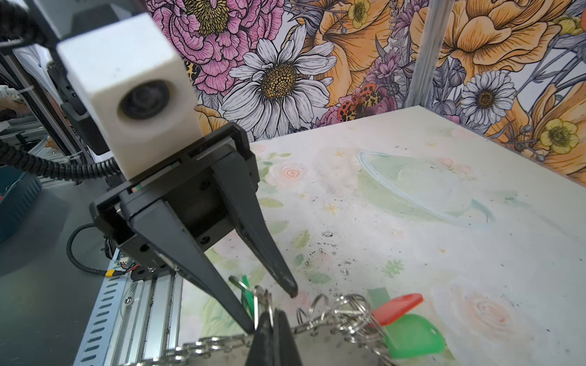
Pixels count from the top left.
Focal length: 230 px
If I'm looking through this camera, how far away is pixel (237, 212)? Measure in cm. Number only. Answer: 13
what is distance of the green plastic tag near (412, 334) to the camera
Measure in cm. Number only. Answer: 29
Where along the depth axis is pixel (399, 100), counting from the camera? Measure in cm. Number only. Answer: 82
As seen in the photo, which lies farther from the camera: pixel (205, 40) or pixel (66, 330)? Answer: pixel (205, 40)
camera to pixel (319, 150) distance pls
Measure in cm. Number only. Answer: 61
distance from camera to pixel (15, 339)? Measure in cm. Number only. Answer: 29
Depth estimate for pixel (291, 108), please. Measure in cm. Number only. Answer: 71
